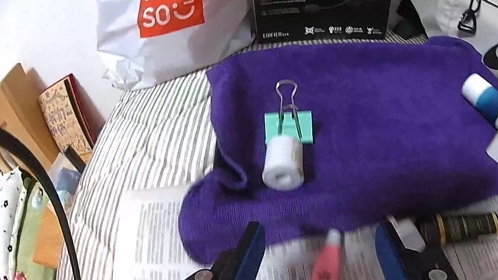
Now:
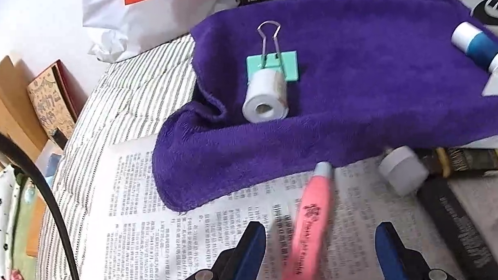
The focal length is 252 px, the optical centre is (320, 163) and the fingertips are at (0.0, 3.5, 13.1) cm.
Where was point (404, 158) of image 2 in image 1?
[406, 234]
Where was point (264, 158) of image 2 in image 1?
[282, 227]
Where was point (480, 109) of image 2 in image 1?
[483, 172]
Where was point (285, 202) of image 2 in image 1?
[300, 264]
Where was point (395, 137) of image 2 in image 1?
[402, 204]
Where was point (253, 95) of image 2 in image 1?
[272, 165]
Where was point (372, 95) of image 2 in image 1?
[383, 157]
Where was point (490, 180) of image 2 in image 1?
[484, 243]
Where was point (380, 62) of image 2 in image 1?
[392, 119]
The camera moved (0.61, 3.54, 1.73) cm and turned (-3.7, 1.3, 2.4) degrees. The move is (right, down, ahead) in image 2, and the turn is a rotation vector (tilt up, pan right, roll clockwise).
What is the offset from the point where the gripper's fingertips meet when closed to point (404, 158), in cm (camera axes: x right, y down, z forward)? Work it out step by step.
Same point in image 1: (406, 234)
Lens distortion: too large to triangulate
Depth ≈ 13.8 cm
Right of the camera ≈ 4.8 cm
Down from the camera ≈ -0.3 cm
From the fingertips = (right, down, depth) - fingertips = (4.8, -0.3, 13.8) - (0.0, 3.5, 13.1) = (4.8, -3.8, 0.7) cm
If I closed now, would that point be between the fingertips? no
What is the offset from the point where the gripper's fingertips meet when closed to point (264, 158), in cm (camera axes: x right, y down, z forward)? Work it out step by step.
Same point in image 1: (282, 227)
Lens distortion: small
Corrected for the turn = (282, 227) rotated by (3.7, -1.3, -2.4) degrees = (279, 212)
Parallax in y = 212 - 158 = 54 px
Pixels from centre = 212 - 163 = 49 px
Depth = (focal length · move down - pixels from centre · move ahead) / parallax = (252 · 3.54 - 49 · 1.73) / 54 = (892.08 - 84.77) / 54 = 807.31 / 54 = 15.0 cm
Right of the camera = (x - centre x) · depth / focal length = (264 - 320) · 15.0 / 252 = -3.3 cm
Down from the camera = (y - centre y) · depth / focal length = (158 - 163) · 15.0 / 252 = -0.3 cm
From the fingertips = (right, down, depth) - fingertips = (-3.3, -0.3, 15.0) - (0.0, 3.5, 13.1) = (-3.3, -3.8, 1.9) cm
If I closed now, would that point be between the fingertips? no
